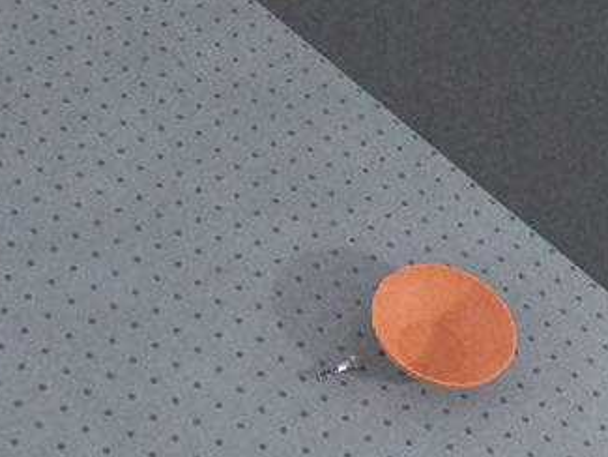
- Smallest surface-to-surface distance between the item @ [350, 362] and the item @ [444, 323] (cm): 1.7 cm
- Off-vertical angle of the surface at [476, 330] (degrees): 49 deg
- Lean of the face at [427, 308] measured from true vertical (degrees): 51 deg
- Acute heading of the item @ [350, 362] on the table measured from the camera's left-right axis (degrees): 35 deg
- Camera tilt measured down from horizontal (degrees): 47 deg
